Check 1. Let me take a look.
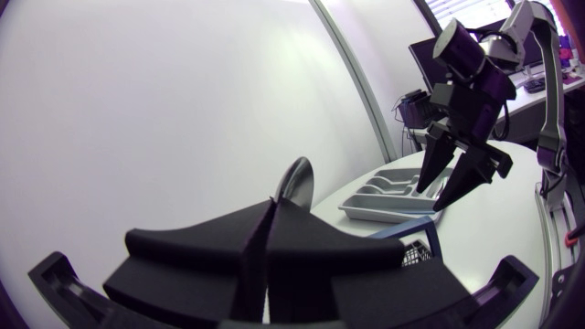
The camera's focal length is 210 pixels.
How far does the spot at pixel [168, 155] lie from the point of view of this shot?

It's 63.1 cm away.

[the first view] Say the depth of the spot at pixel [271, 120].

Roughly 90.7 cm from the viewpoint.

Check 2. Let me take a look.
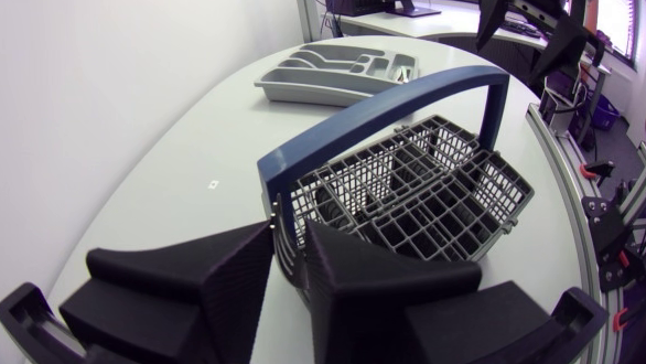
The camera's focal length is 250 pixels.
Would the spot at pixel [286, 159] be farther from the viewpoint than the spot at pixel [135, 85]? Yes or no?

no

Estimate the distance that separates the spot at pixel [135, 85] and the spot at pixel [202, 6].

It comes to 35.7 cm.

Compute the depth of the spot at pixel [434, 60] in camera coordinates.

The camera is 65.6 cm from the spot at pixel [434, 60].

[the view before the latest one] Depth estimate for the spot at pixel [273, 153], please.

Approximately 87.8 cm.

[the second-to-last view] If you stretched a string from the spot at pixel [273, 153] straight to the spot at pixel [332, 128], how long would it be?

~41.6 cm

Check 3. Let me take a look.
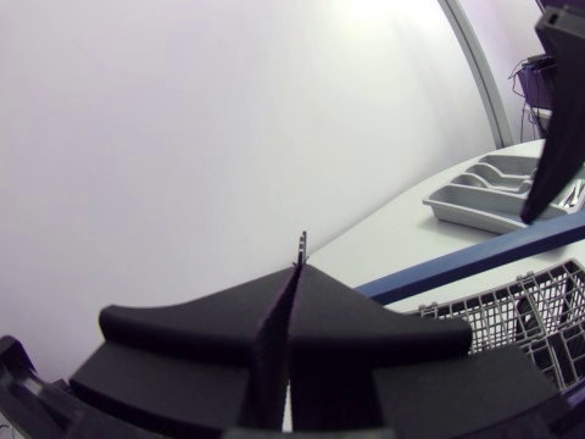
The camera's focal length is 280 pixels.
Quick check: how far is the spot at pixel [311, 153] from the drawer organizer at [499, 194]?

They're about 50.0 cm apart.

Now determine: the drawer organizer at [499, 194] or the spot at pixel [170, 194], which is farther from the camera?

It would be the spot at pixel [170, 194].

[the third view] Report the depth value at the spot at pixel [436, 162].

The depth is 92.6 cm.

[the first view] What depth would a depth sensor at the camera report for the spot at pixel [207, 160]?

Looks like 71.0 cm.

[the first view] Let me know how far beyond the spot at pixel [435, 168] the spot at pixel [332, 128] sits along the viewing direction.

Just about 89.4 cm.

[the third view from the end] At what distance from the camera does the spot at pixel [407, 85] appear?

Roughly 182.3 cm from the viewpoint.

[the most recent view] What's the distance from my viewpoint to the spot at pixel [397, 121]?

The spot at pixel [397, 121] sits about 84.8 cm away.

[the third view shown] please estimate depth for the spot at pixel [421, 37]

Looks like 85.1 cm.

